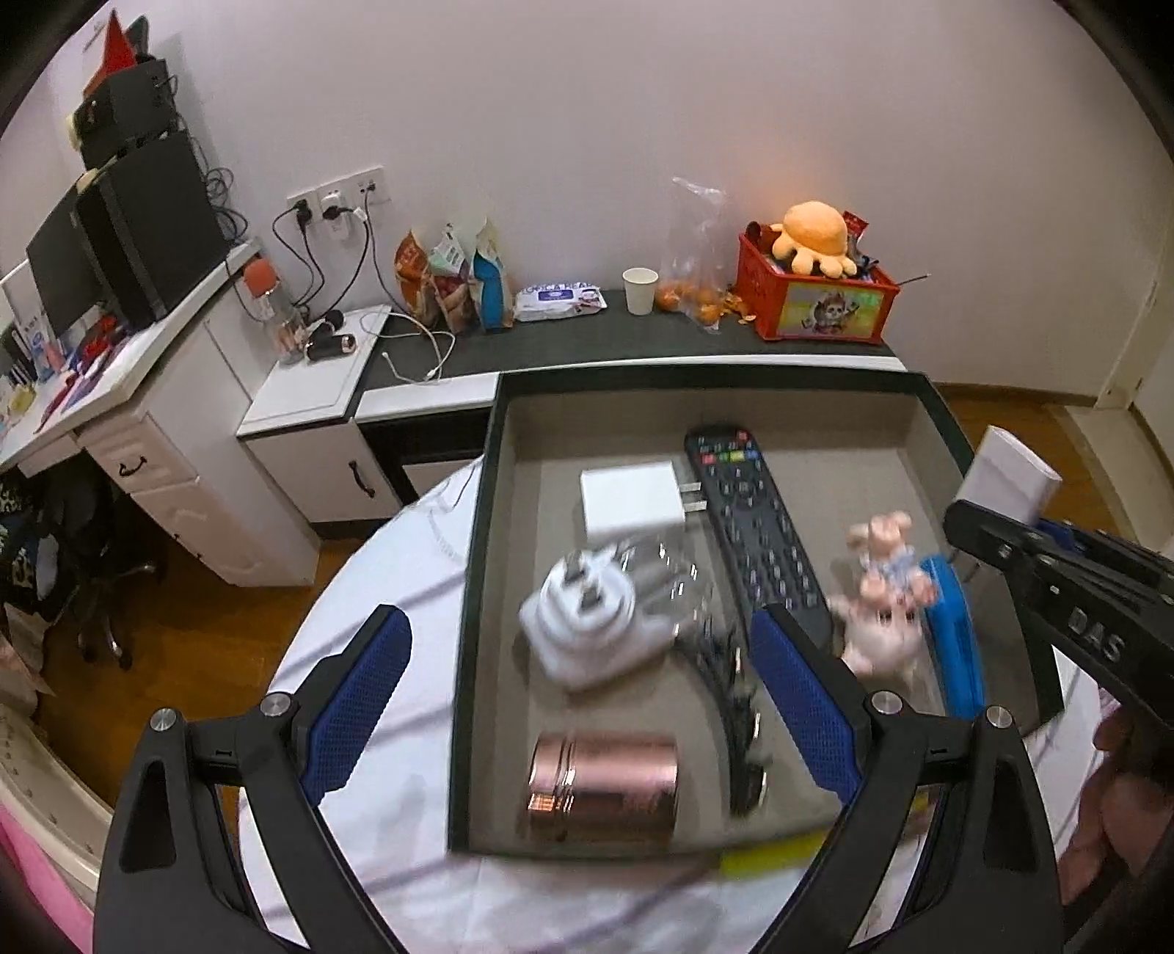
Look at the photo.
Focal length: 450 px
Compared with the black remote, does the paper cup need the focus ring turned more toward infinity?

yes

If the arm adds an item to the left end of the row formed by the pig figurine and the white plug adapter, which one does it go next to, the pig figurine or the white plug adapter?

the white plug adapter

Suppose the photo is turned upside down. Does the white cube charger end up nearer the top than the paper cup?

yes

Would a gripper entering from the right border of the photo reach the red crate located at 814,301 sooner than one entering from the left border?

yes

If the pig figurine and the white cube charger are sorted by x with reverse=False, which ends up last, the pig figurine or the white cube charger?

the pig figurine

